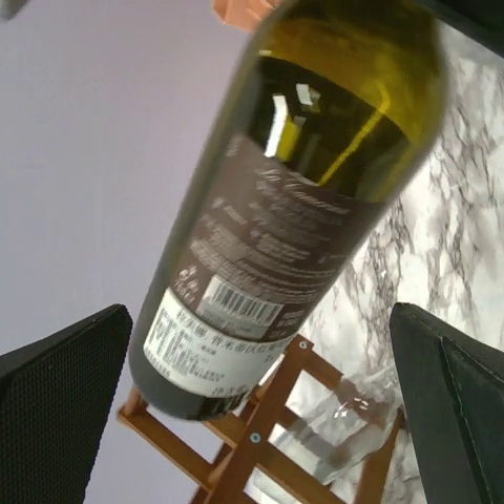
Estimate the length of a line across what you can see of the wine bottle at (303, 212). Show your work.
Actual span ≈ 6.6 cm
Endpoints: (196, 169), (365, 238)
Span in pixels = √((365 − 196)² + (238 − 169)²) = 183 px
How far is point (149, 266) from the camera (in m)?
0.686
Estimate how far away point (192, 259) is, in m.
0.172
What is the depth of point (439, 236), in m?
0.396
